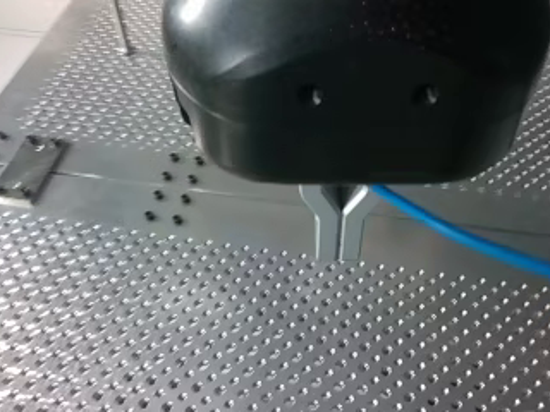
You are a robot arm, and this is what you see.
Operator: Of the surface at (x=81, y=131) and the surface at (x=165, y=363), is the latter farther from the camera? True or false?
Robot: False.
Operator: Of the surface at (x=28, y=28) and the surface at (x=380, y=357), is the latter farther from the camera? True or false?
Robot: False.
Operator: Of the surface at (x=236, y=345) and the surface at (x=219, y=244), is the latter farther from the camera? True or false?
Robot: True.
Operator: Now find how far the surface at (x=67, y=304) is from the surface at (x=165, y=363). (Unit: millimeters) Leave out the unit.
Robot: 118
